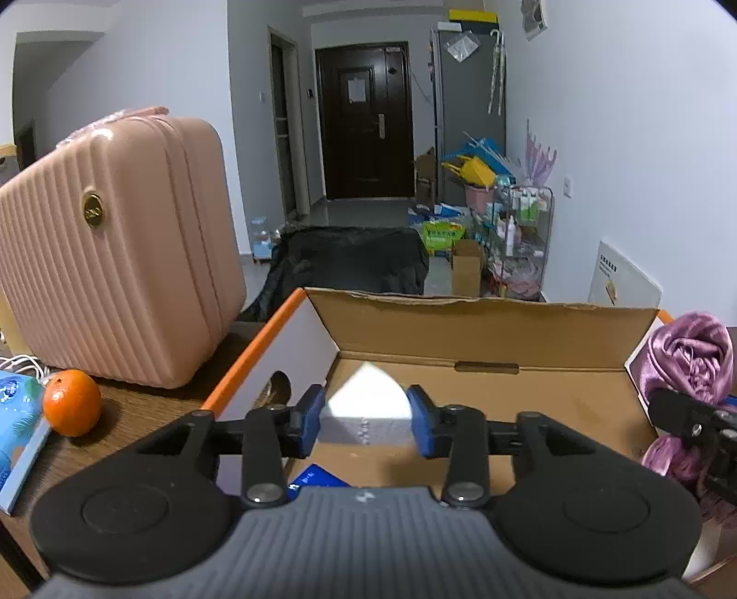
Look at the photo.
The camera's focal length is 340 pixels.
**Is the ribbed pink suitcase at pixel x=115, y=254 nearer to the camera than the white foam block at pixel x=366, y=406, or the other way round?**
the white foam block

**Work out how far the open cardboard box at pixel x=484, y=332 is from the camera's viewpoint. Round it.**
27 cm

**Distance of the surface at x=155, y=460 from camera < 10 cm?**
yes

